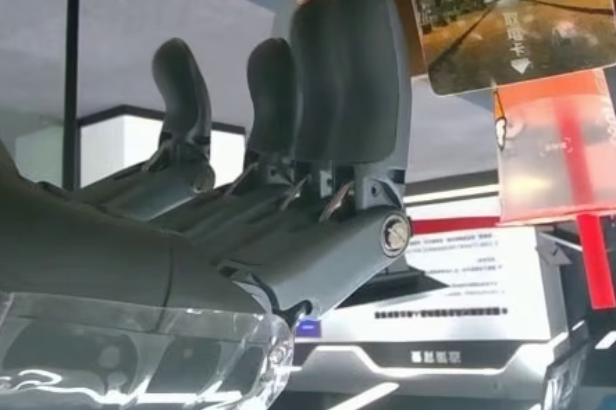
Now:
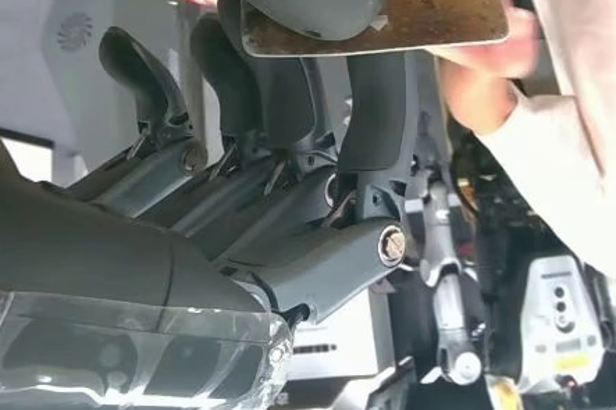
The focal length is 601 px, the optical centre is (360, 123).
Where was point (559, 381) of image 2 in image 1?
out of view
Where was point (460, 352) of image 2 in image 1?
out of view
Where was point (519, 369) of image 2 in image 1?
out of view
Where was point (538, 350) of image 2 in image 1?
out of view
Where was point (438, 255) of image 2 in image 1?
out of view
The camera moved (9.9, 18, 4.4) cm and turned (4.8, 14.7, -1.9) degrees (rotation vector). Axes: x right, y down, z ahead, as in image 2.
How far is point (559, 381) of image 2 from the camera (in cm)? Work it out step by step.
Same point in image 1: out of view, so can't triangulate
Depth by eye ≈ 172.0 cm
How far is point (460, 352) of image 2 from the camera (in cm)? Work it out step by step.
Same point in image 1: out of view, so can't triangulate
Depth by eye ≈ 170.0 cm
